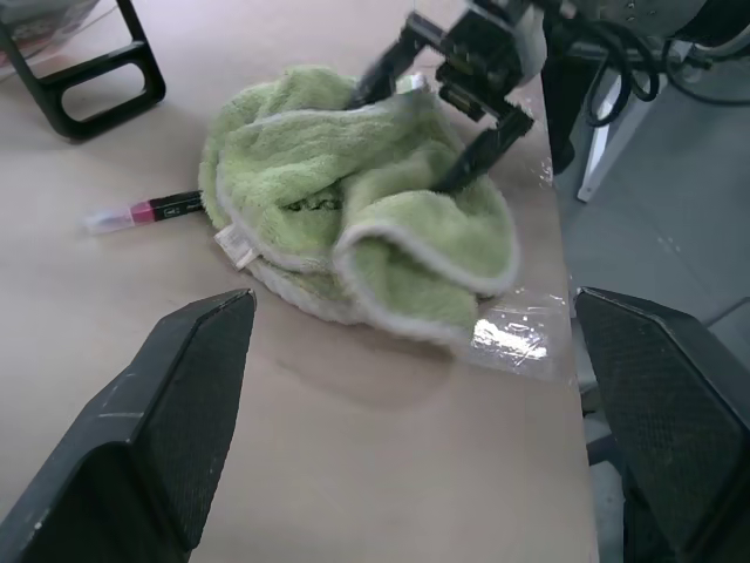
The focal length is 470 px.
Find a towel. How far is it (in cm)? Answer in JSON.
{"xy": [321, 187], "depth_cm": 24.5}
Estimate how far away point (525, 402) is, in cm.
20.9
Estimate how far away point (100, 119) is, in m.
0.282
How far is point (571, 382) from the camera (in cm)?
22.0
